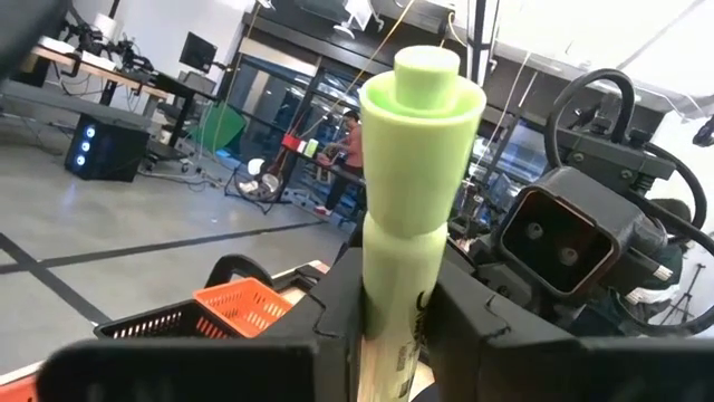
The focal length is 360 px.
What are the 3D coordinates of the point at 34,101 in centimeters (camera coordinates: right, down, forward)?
(-236.6, -75.0, 260.0)

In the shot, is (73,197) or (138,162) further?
(138,162)

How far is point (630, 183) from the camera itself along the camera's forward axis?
8.08 inches

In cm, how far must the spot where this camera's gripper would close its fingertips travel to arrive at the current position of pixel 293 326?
5.2

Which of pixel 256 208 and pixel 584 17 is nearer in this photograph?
pixel 584 17

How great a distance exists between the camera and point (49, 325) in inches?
55.28

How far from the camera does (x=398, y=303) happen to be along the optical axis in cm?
6.9

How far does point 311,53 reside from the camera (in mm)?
4628

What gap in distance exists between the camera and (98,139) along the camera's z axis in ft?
9.310

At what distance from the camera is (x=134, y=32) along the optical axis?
362.5 cm

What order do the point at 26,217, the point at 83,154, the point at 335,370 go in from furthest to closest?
the point at 83,154 > the point at 26,217 > the point at 335,370

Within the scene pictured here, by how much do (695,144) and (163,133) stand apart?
5692 mm

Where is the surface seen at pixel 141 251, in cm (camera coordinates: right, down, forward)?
(-135.6, 29.5, 222.8)

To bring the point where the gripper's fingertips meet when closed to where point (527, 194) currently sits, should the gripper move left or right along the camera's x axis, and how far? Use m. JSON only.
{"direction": "right", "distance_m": 0.069}

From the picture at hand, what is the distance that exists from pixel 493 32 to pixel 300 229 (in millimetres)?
2674

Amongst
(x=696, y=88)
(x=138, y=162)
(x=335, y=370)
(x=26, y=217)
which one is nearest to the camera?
(x=335, y=370)

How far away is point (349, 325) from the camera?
0.210 feet

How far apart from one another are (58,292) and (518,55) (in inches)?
170.82

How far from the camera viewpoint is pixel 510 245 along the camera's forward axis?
0.600 feet

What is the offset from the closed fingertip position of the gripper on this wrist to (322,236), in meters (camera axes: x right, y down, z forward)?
(-0.433, 0.351, 4.106)

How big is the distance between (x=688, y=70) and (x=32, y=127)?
19.642 feet

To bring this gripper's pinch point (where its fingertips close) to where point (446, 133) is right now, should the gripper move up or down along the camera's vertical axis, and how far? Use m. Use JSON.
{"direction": "up", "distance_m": 0.028}

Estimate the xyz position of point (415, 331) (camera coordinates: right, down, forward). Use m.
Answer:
(0.012, 0.027, 0.077)

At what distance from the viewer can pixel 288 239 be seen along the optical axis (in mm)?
3555

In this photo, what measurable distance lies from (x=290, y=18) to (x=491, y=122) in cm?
289.4

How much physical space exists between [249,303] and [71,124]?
3870mm

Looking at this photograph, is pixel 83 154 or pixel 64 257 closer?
pixel 64 257
